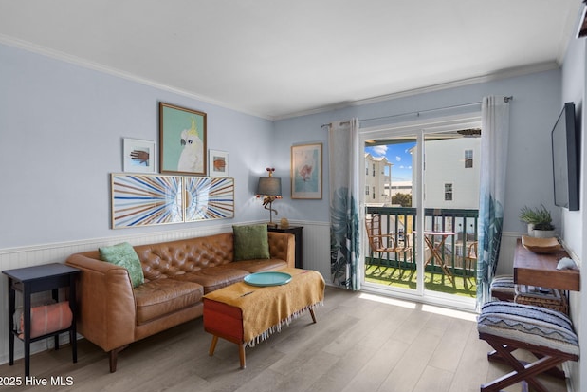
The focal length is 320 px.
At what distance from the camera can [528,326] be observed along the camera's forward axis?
203 cm

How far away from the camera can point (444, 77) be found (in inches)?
141

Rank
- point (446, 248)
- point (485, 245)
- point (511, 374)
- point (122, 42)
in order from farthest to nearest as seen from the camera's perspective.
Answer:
point (446, 248)
point (485, 245)
point (122, 42)
point (511, 374)

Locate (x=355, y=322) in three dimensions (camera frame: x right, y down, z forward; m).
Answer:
(0.65, 1.33, 3.39)

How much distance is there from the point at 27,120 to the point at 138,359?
2.23 metres

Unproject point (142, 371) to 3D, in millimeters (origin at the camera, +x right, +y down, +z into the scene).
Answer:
(-1162, 1352, 2464)

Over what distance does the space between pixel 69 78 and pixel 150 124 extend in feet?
2.80

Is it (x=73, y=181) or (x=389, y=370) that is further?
(x=73, y=181)

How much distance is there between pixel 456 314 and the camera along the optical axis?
3.61 m

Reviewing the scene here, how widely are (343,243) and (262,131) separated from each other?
220cm

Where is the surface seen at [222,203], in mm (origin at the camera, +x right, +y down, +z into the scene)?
(-997, 107, 4497)

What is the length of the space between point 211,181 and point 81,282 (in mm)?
2030

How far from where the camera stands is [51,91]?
2865 millimetres

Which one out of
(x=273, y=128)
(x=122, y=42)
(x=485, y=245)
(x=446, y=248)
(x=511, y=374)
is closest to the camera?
(x=511, y=374)

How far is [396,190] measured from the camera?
4324mm

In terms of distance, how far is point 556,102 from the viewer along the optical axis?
10.5 feet

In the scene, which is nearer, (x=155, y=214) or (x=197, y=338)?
(x=197, y=338)

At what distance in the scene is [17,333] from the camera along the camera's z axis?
8.19ft

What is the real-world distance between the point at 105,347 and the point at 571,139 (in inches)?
142

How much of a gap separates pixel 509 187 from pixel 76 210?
14.3 feet

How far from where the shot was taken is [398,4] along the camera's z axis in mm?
2170

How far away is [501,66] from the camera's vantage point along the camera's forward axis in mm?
3286

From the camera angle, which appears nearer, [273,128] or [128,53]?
[128,53]
